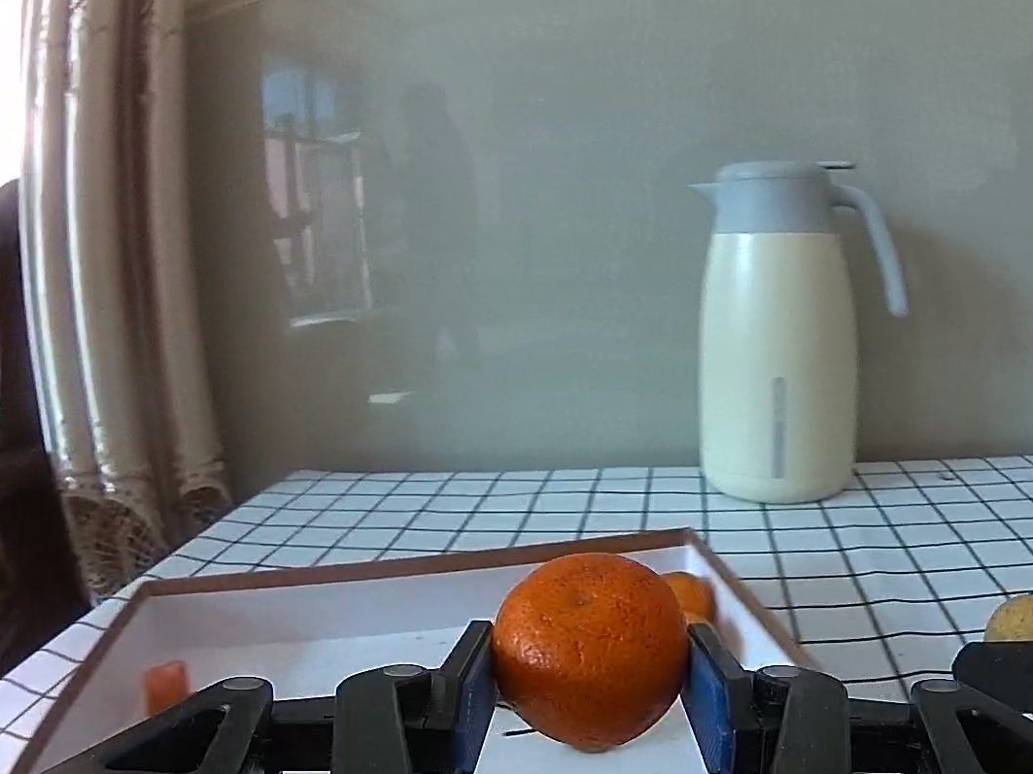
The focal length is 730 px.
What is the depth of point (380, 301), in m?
0.72
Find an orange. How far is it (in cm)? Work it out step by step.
Location: (589, 633)
Edges: (500, 609), (679, 687)
Size in pixels = sqrt((679 - 500)**2 + (687 - 609)**2) = 195 px
True size ~ 3.8 cm
Distance from the camera = focal length * true size / size in pixels = 730 * 3.8 / 195 = 14.2 cm
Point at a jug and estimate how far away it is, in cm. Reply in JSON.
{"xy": [777, 313], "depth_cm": 54.3}
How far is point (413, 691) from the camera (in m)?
0.10
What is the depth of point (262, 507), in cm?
64.6
